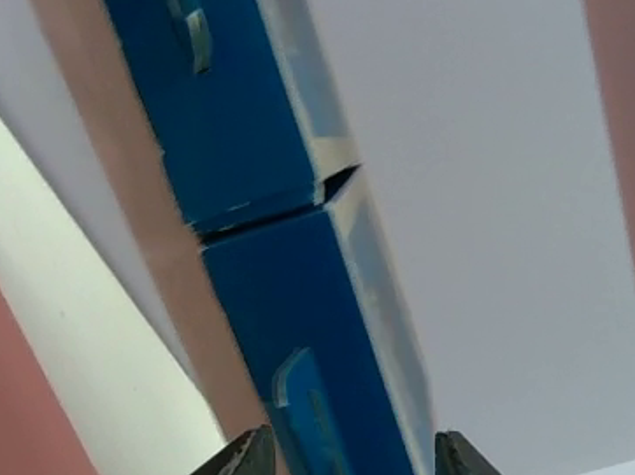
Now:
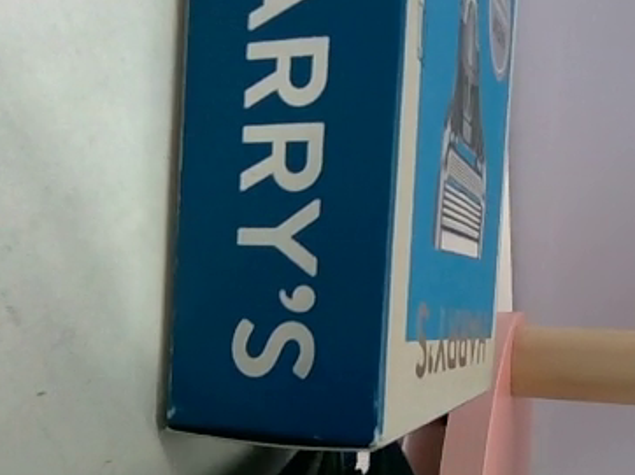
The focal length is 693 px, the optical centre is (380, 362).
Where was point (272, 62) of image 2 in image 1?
out of view
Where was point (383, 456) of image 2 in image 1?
on the gripper
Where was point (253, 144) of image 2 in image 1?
out of view
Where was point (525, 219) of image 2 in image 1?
out of view
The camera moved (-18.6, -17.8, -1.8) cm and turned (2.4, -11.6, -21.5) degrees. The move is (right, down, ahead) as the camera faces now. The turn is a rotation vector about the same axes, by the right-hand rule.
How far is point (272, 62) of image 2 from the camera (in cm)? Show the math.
Match in image 1: out of view, so can't triangulate
Depth by eye ≈ 9.8 cm
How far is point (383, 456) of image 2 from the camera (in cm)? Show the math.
Match in image 1: it moves with the camera, so can't triangulate
Depth by eye ≈ 12.2 cm
